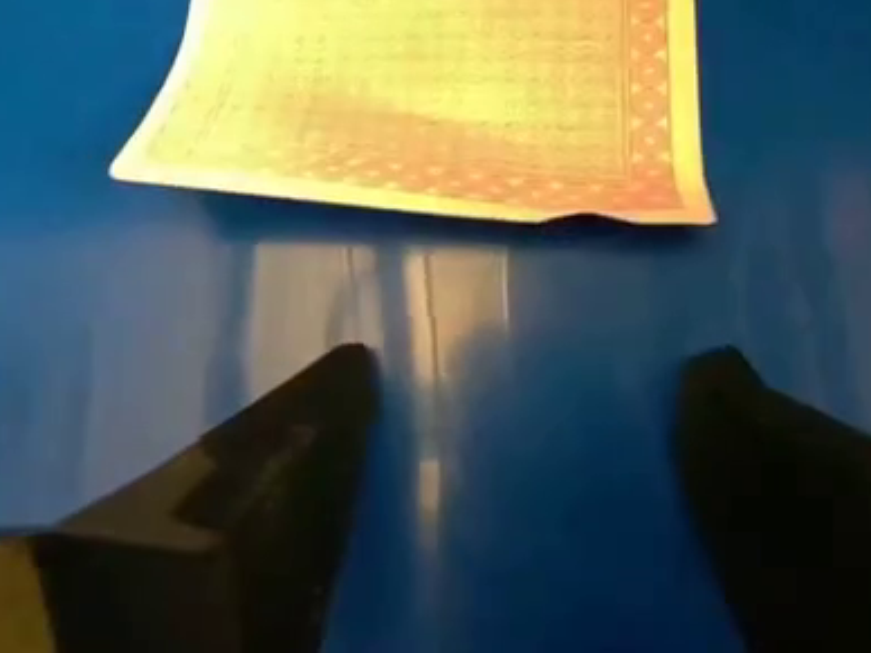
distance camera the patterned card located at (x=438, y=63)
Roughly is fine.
0.12 meters
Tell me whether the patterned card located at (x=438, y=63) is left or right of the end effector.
left
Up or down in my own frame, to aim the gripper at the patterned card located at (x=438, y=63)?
up
